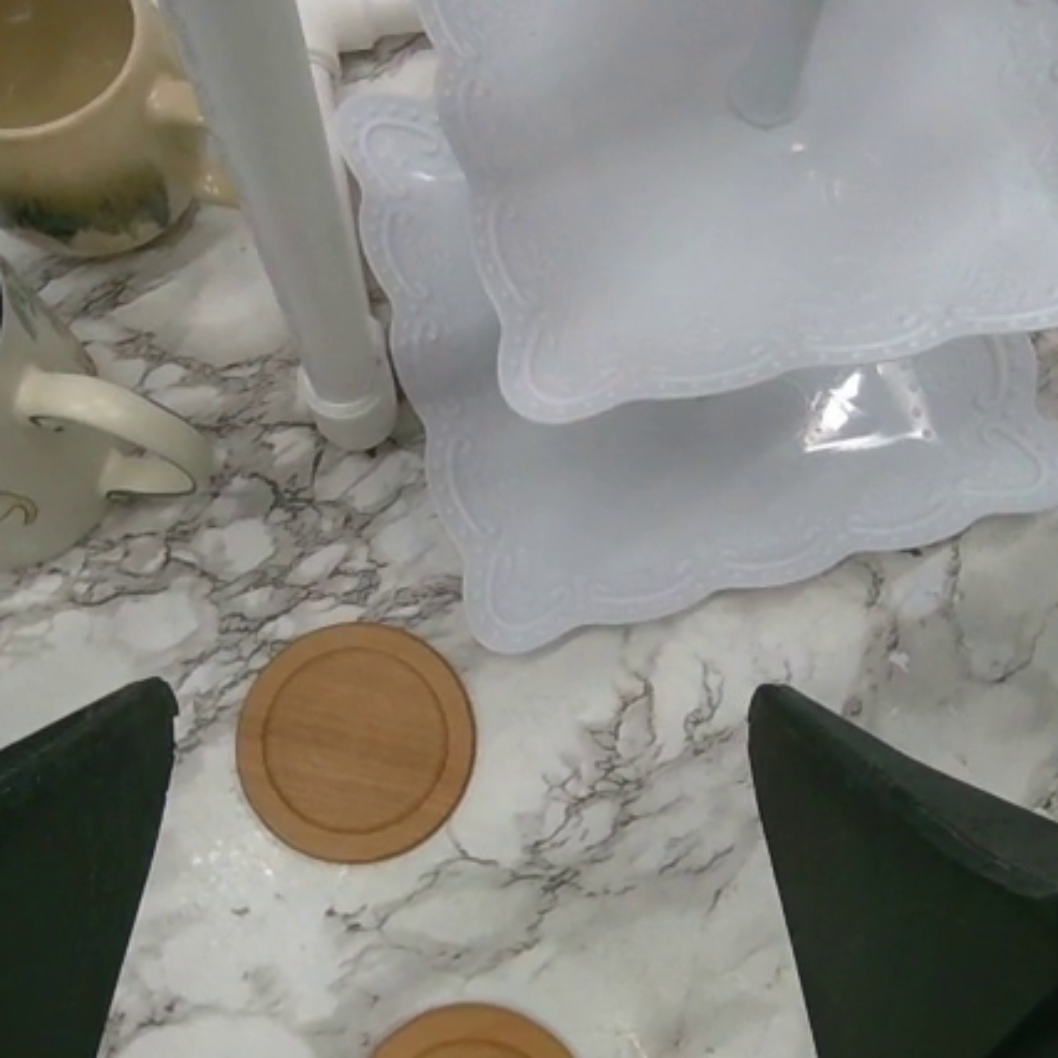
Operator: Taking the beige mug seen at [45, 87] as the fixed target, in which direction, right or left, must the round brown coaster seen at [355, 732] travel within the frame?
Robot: left
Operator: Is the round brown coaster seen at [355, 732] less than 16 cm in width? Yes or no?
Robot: Yes.
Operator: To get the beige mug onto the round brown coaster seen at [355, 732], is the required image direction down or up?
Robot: down
